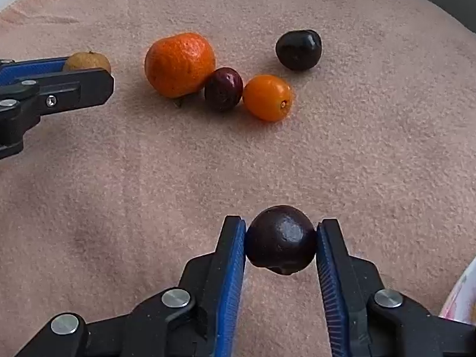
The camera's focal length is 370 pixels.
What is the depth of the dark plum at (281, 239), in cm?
12.5
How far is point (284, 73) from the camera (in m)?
0.224
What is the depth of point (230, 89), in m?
0.198
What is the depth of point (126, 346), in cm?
6.1
